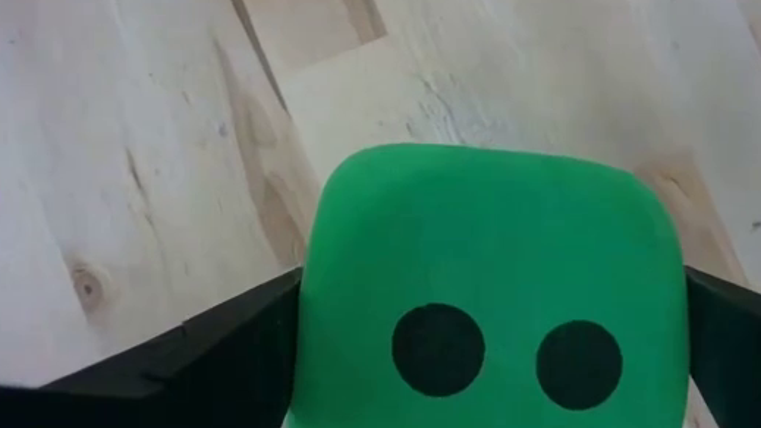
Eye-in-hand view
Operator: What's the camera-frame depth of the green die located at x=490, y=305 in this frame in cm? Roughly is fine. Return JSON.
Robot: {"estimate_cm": 9}
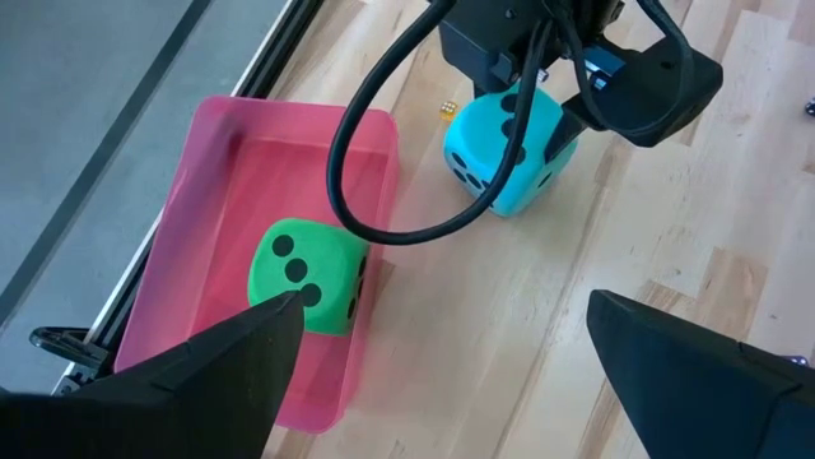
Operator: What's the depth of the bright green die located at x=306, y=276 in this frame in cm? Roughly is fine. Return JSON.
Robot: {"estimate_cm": 30}
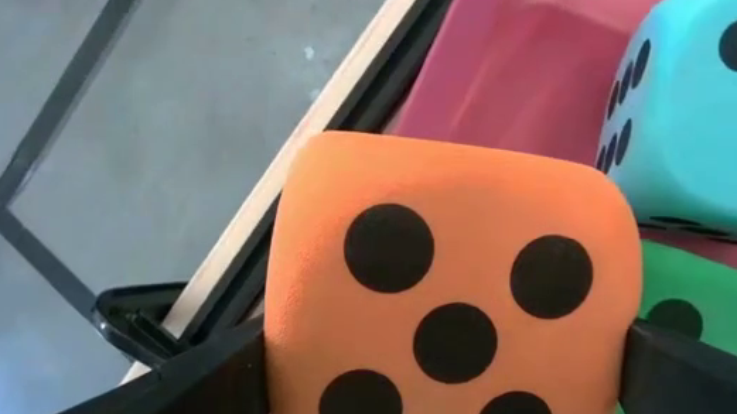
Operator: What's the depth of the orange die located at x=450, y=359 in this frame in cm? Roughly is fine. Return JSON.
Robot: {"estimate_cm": 9}
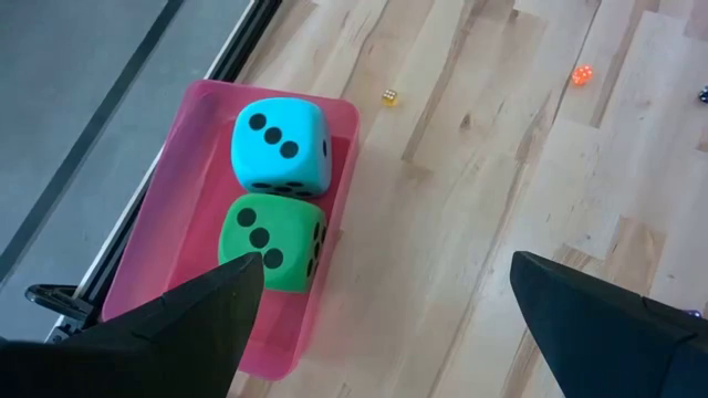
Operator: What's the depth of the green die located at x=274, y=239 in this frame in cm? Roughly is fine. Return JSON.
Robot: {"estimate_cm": 30}
